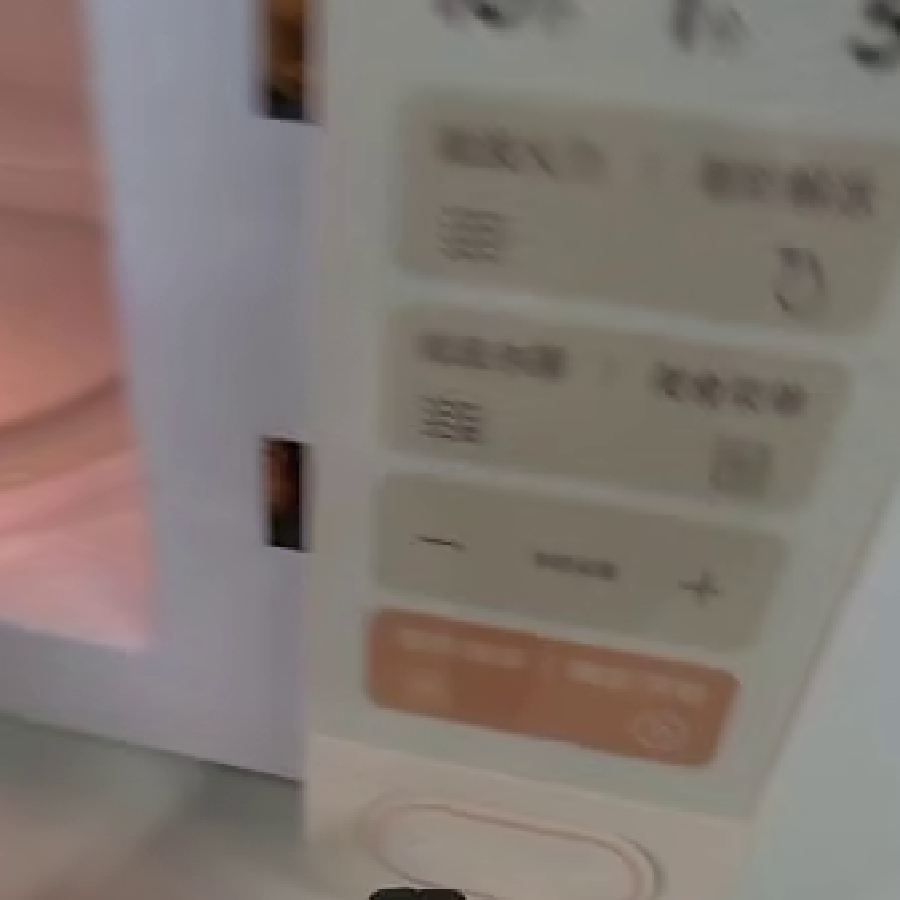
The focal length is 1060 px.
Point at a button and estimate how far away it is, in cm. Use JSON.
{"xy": [682, 580], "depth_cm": 16.3}
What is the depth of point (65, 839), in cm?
25.7
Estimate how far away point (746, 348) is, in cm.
13.7
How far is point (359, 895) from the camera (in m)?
0.244
